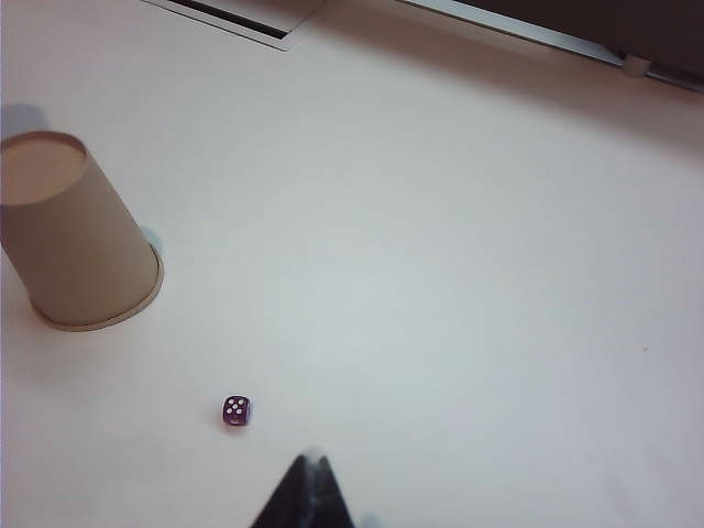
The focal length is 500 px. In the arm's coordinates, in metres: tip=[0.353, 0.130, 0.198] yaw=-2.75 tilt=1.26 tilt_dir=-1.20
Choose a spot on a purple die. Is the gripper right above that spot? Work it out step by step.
Purple die: pixel (234, 409)
Spot straight below the gripper: below the image
Offset right in the image ≈ -0.047 m
Offset up in the image ≈ 0.076 m
Image right, in the arm's axes = (cos(yaw), sin(yaw)) = (cos(-2.75), sin(-2.75)) = (-0.924, -0.382)
Image up, in the arm's axes = (-sin(yaw), cos(yaw)) = (0.382, -0.924)
Move = offset right × image right + offset up × image up = -0.047 × (-0.924, -0.382) + 0.076 × (0.382, -0.924) = (0.072, -0.052) m
Target = tip + move = (0.353, 0.130) + (0.072, -0.052) = (0.425, 0.078) m
Distance to move = √(0.072² + (-0.052)²) = 0.089 m
Lined up (within 0.02 m)? 0.089 ≥ 0.02, so no
